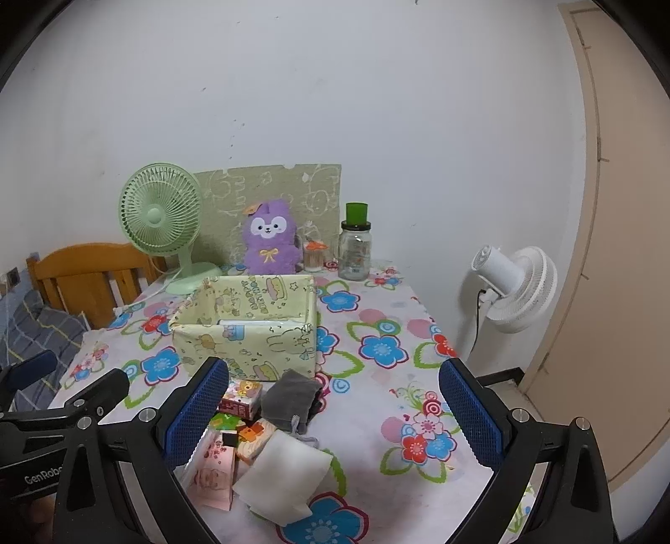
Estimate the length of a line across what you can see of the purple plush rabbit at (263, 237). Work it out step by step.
Physical size ≈ 13.3 cm
Endpoints: (243, 239), (295, 235)
Size in pixels = sqrt((295 - 243)^2 + (239 - 235)^2) = 52 px
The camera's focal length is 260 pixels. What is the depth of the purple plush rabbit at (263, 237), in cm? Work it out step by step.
Distance from the camera = focal length * physical size / size in pixels = 260 * 13.3 / 52 = 66.5 cm
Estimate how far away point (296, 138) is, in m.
0.601
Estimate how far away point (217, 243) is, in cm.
70.6
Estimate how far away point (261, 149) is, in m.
0.604
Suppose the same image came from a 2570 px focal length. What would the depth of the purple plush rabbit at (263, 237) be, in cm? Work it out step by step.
Distance from the camera = focal length * physical size / size in pixels = 2570 * 13.3 / 52 = 657.3 cm
